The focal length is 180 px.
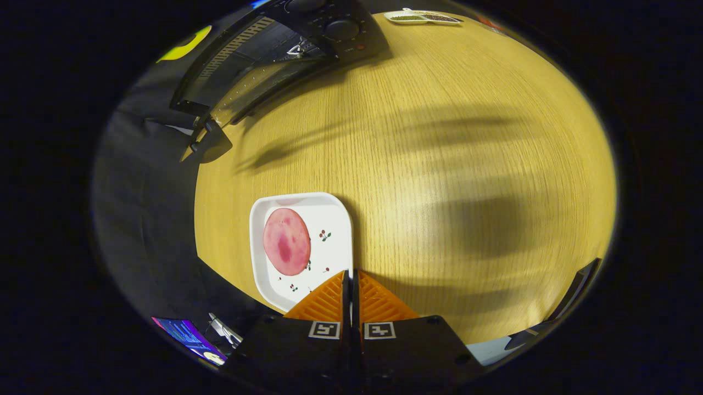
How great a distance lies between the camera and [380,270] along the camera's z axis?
14.7 centimetres

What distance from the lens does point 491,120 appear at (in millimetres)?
93

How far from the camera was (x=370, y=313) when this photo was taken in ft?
0.270

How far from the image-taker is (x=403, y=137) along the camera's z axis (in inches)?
5.10

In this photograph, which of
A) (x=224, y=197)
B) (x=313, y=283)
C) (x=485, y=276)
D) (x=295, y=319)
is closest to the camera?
(x=295, y=319)

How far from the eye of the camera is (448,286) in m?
0.118

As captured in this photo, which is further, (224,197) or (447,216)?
(224,197)

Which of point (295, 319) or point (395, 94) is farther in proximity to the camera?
point (395, 94)

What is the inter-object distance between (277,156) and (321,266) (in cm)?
15.8

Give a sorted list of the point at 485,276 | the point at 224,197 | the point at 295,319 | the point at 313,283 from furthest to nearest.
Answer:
the point at 224,197 → the point at 313,283 → the point at 485,276 → the point at 295,319

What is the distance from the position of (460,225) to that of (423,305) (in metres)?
0.087

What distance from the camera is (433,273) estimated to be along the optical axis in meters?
0.125

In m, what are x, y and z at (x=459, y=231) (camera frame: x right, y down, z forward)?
(0.075, 0.022, 0.115)

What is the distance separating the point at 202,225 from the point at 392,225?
23.80 inches

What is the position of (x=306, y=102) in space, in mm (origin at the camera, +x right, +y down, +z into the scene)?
(-60, -141, 179)

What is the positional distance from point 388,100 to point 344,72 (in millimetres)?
85

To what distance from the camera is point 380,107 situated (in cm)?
13.6

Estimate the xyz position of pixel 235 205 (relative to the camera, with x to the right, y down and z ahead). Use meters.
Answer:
(-0.212, 0.001, 0.268)

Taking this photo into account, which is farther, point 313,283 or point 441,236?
point 313,283

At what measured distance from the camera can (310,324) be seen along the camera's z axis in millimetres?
63

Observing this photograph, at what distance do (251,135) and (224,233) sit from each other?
237 mm

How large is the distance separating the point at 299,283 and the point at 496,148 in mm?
238

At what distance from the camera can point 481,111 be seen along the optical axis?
9.5cm
